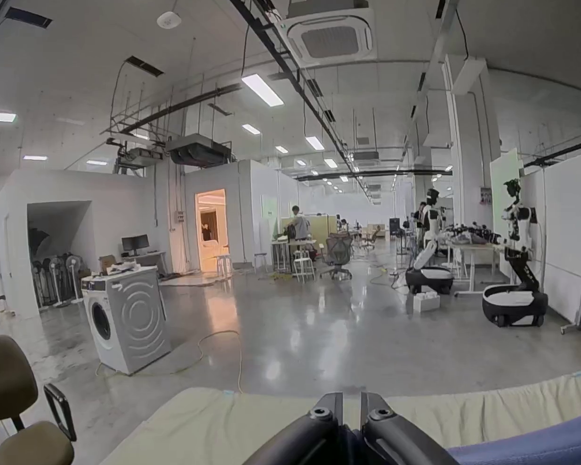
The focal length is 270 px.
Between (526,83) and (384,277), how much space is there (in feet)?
21.063

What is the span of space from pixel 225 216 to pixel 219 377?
583.4 cm

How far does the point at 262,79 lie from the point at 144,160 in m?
4.475

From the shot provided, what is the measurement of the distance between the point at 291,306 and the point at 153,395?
7.802 ft

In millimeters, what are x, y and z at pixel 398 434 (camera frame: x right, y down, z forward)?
(30, 61, 60)

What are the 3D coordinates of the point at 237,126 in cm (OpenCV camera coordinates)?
(-162.5, -305.1, 747.5)

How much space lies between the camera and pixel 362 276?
5.148 meters

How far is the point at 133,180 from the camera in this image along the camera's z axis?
265.19 inches

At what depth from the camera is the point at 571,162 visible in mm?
1621

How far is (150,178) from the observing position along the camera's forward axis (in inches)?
280.29

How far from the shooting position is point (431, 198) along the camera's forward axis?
3525 millimetres

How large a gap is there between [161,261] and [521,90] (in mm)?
10527

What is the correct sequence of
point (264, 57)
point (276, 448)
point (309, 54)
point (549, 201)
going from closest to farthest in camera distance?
point (276, 448)
point (549, 201)
point (309, 54)
point (264, 57)

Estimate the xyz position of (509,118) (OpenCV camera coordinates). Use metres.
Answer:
(5.421, -3.372, 5.075)

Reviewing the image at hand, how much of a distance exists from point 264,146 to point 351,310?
6130mm

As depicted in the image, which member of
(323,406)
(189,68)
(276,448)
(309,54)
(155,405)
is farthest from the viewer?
(189,68)

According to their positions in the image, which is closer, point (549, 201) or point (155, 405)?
point (155, 405)

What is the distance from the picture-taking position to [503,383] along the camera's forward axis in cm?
116.9

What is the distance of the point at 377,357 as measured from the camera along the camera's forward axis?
1.946 meters

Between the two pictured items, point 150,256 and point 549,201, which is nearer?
point 549,201

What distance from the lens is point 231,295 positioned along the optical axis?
4.690 meters

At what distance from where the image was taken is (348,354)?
6.834 ft

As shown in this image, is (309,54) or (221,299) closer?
(309,54)
